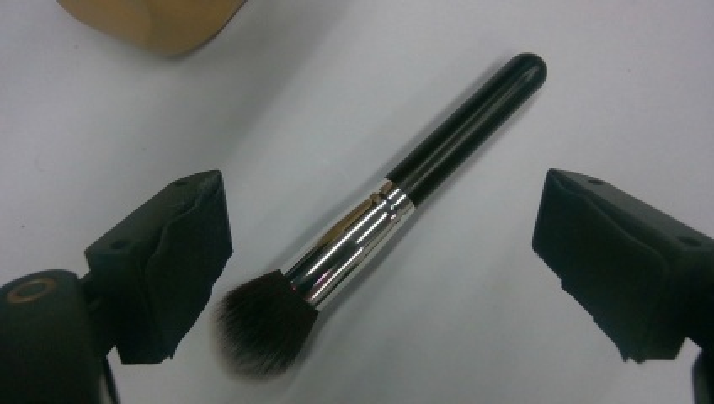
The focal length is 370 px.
The silver ferrule at (x=335, y=256), length end to end?
I'd say 51 millimeters.

To pick up the silver ferrule at (x=335, y=256), how wide is it across?
17 millimeters or so.

I need the actual distance from the silver ferrule at (x=335, y=256) to the makeup brush at (x=268, y=310), not the on-screen one.
Roughly 28 millimeters in a straight line.

What's the camera depth reading for the makeup brush at (x=268, y=310)?
The depth is 119 millimeters.

Range to the silver ferrule at (x=335, y=256)?
Looks like 127 millimeters.

